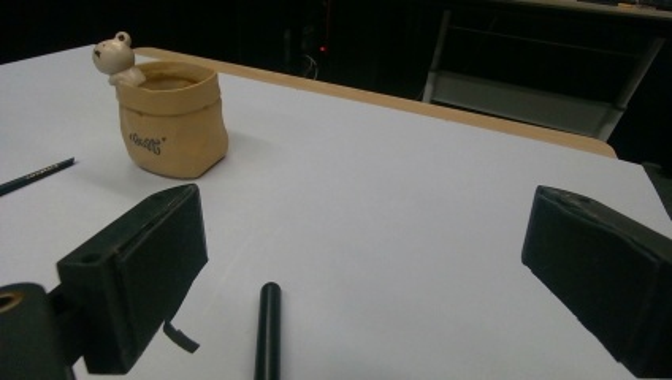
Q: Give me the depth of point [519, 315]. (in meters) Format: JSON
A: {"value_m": 0.194}
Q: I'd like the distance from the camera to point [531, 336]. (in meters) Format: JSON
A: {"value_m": 0.184}
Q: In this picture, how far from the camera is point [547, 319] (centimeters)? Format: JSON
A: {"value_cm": 19.3}
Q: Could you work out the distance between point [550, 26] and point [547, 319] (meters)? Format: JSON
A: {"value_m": 1.505}
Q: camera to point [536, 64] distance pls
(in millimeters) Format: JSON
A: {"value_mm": 1406}
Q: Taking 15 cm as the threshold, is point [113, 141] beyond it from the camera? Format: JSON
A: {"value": true}
